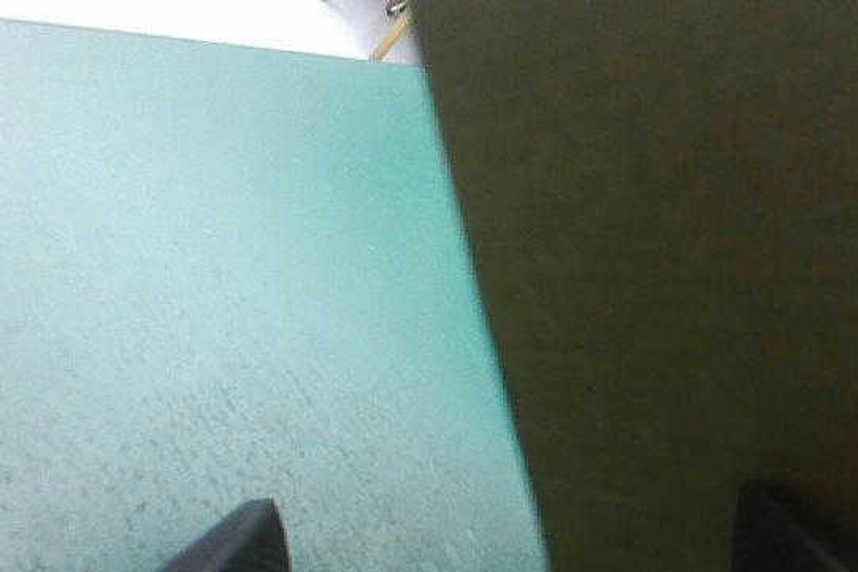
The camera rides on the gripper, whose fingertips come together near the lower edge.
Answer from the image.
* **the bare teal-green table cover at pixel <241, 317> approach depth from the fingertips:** 35.7 centimeters
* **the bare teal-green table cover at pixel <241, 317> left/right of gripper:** Left
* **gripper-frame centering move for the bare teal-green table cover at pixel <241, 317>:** 15.8 centimeters to the left, 8.6 centimeters down
